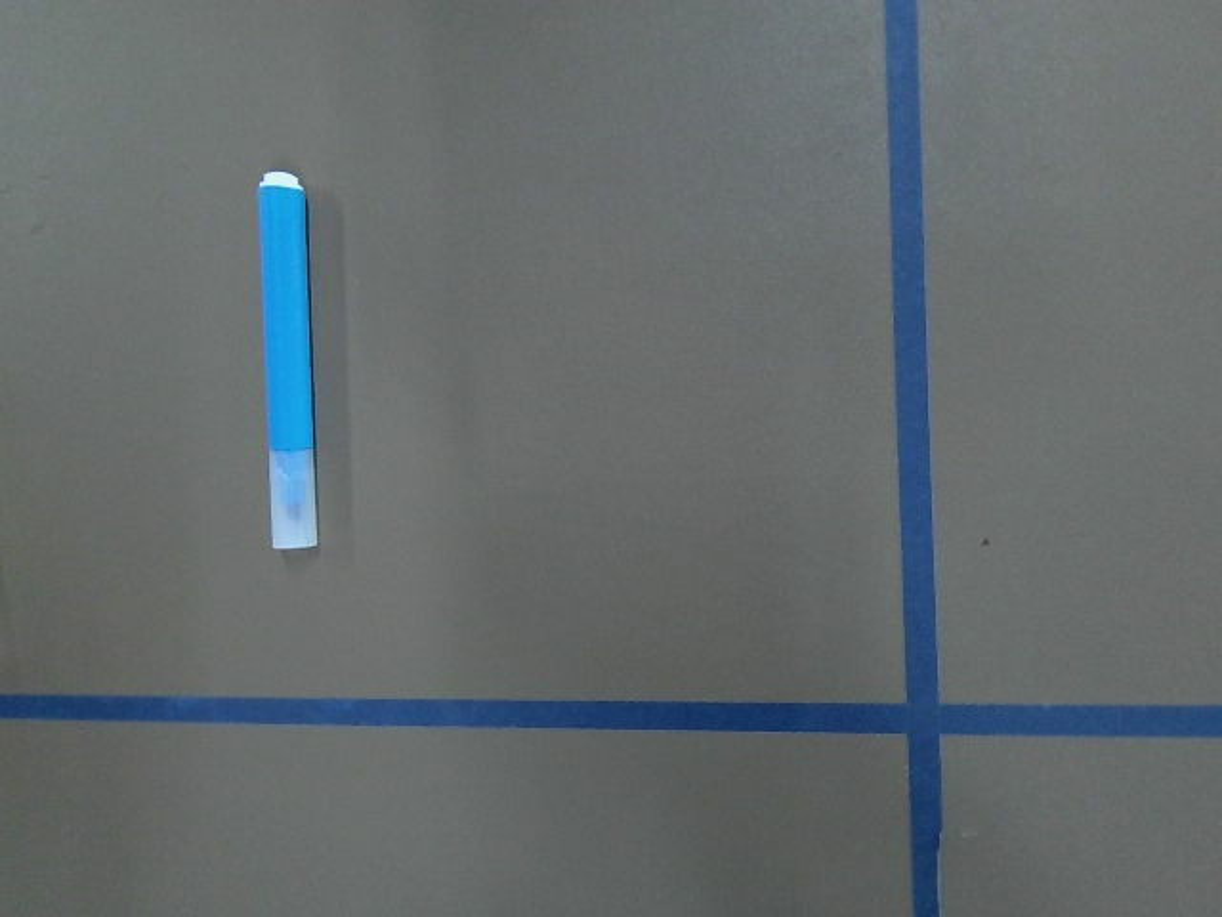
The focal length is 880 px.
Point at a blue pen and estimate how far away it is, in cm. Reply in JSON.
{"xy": [281, 195], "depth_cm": 31.1}
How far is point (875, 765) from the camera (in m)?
0.29
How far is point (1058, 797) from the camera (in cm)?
28.0
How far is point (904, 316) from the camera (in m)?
0.28
